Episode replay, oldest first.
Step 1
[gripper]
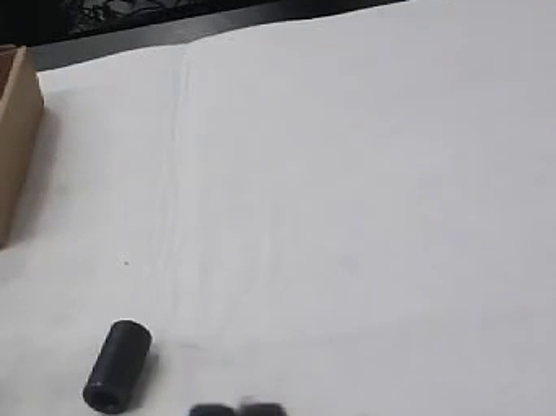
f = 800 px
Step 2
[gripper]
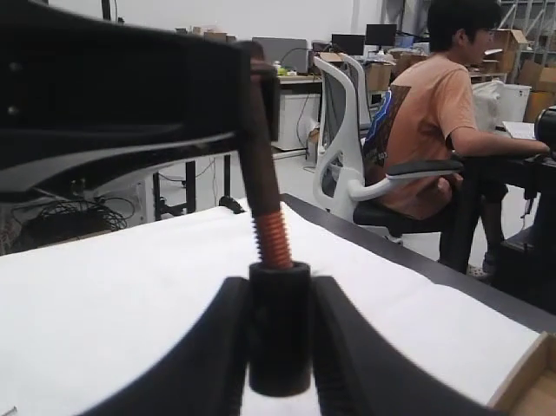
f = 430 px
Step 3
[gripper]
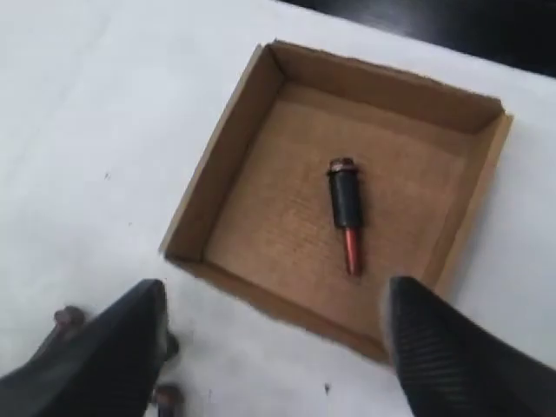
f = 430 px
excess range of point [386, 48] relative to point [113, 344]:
22 cm.
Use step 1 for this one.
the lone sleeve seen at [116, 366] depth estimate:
30 cm.
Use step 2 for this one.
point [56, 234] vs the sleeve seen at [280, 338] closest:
The sleeve seen at [280, 338].
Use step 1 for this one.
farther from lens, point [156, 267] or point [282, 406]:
Point [156, 267].
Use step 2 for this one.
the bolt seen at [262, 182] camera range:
12 cm.
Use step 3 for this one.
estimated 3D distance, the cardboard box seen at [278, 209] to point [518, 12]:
21 cm.
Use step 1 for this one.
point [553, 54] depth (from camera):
45 cm.
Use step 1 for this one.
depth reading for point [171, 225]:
39 cm.
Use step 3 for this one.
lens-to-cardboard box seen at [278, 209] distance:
29 cm.
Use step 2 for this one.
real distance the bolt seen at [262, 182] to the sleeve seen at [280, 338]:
4 cm.
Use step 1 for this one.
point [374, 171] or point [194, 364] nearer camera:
Point [194, 364].
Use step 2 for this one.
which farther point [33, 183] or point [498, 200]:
Point [498, 200].
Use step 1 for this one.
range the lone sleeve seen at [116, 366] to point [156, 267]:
7 cm.
